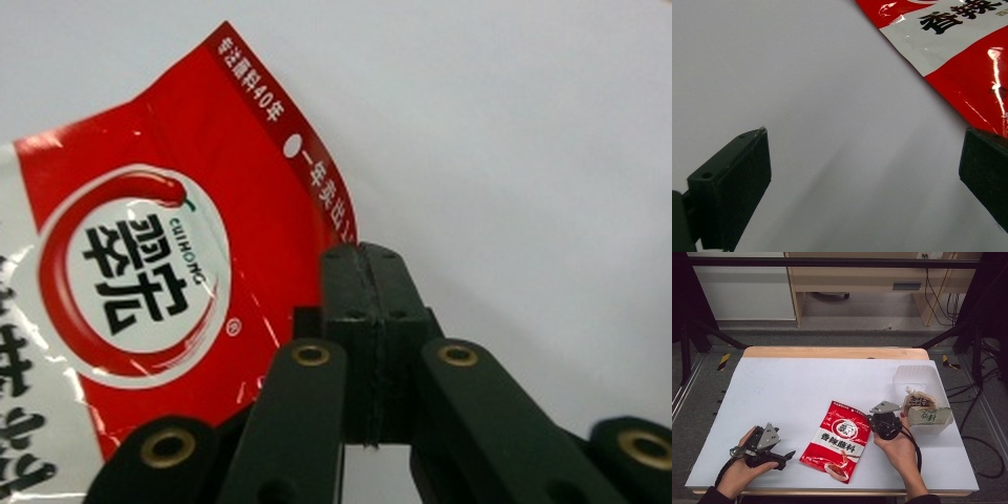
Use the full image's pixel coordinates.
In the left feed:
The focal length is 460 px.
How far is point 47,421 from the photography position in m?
0.12

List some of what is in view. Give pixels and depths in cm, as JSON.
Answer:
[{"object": "packet", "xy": [135, 284], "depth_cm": 14.4}]

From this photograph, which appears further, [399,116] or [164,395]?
[399,116]

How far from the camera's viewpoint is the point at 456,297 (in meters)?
0.16

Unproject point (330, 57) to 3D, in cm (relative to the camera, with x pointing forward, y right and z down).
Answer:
(21.8, -0.3, -9.3)

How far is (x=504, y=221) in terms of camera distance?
178mm

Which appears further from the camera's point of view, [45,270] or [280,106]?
[280,106]

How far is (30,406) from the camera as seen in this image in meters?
0.12

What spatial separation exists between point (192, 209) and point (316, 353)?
0.10 metres

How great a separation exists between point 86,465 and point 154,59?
0.17 metres

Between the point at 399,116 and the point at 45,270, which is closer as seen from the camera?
the point at 45,270

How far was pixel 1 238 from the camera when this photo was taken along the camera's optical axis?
144 millimetres

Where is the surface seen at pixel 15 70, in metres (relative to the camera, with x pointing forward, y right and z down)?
(0.193, -0.141, -0.080)

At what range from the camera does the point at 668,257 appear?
17.7 cm

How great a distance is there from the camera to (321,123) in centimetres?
19.5

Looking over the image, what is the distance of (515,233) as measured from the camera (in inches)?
6.90

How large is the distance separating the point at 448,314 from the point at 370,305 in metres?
0.08

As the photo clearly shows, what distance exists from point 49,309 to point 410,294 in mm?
112
